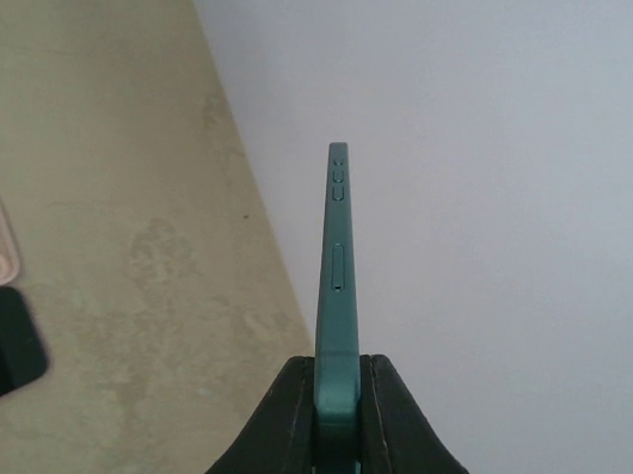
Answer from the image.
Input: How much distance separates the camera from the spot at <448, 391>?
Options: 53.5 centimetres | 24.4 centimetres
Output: 53.5 centimetres
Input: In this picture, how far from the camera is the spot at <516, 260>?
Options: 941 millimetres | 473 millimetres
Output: 473 millimetres
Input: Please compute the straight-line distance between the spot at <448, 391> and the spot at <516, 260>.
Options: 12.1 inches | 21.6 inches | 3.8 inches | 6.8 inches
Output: 6.8 inches
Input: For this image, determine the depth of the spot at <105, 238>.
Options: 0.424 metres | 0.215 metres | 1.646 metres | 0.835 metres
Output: 0.424 metres
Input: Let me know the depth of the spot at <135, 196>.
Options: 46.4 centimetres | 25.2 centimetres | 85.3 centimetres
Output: 46.4 centimetres
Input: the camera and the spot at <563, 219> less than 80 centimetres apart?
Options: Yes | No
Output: Yes
